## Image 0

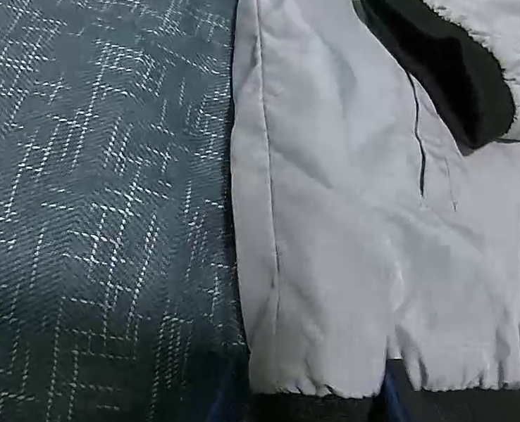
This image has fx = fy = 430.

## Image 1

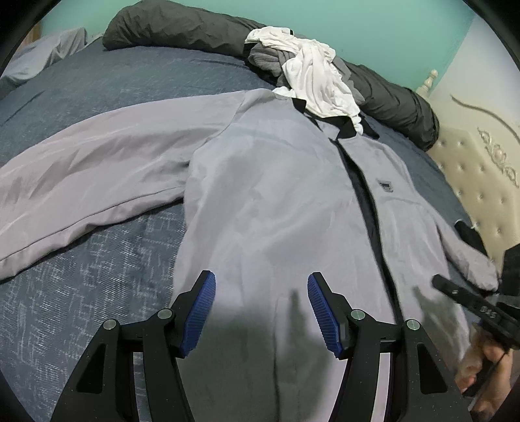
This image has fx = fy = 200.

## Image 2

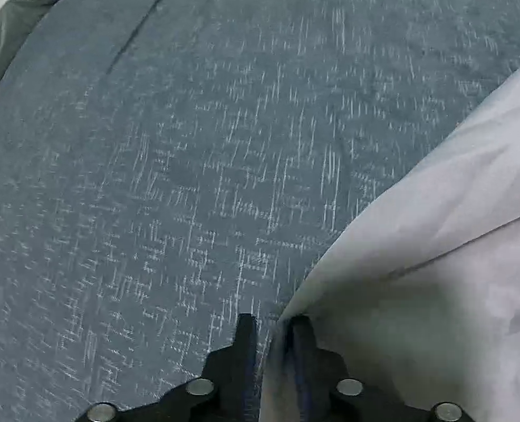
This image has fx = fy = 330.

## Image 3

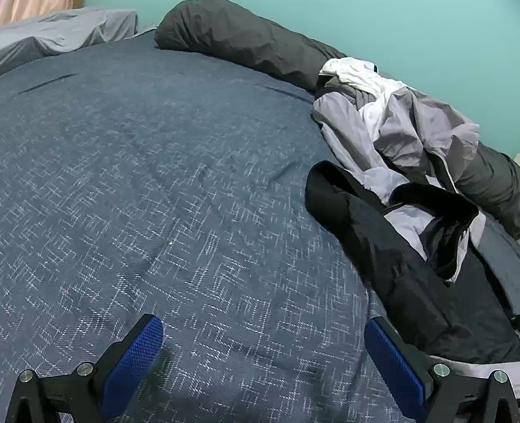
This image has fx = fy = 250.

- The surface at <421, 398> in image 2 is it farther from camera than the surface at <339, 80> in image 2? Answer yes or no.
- no
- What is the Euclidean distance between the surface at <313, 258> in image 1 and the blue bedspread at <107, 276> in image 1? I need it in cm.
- about 17.7 cm
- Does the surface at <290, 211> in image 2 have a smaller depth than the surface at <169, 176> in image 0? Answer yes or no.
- no
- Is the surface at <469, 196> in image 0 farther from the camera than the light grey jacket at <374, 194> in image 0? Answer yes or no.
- yes
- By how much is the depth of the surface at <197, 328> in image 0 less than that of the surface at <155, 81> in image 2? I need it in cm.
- 11.0 cm
